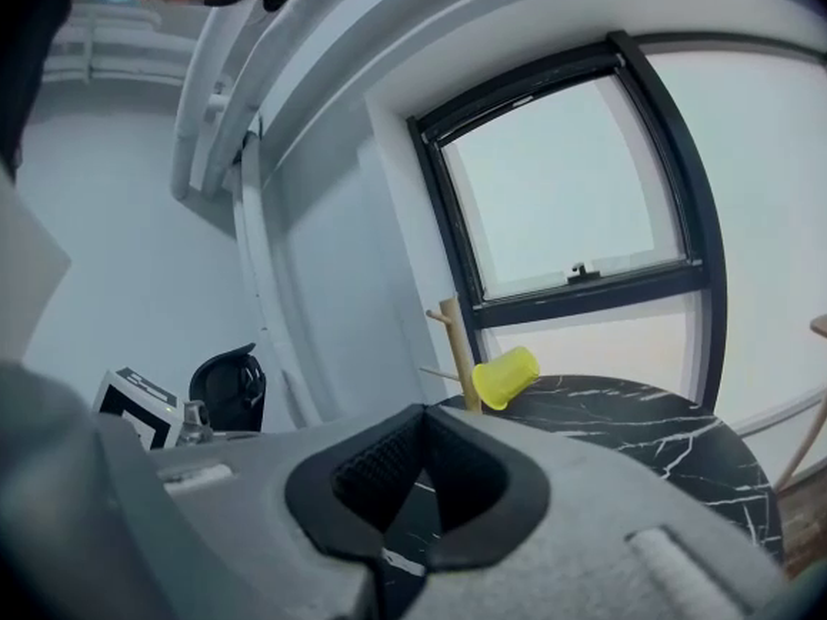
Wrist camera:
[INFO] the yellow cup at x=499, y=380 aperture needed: 2.3 inches.
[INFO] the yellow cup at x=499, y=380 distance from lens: 10.9 inches.
